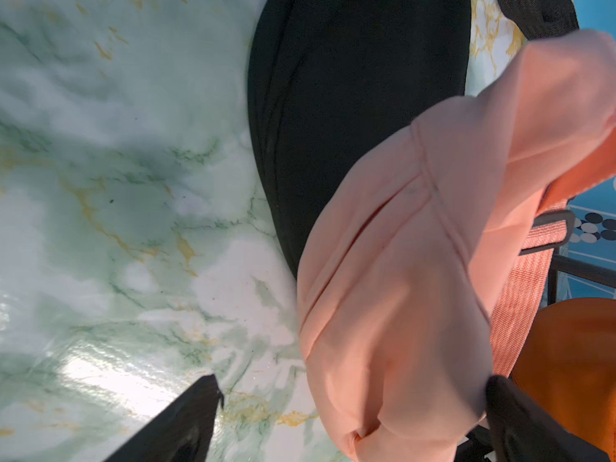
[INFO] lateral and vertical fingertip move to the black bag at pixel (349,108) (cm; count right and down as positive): (0.2, -7.6)
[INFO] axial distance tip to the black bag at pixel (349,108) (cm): 10.7
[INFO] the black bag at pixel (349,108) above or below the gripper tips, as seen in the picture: above
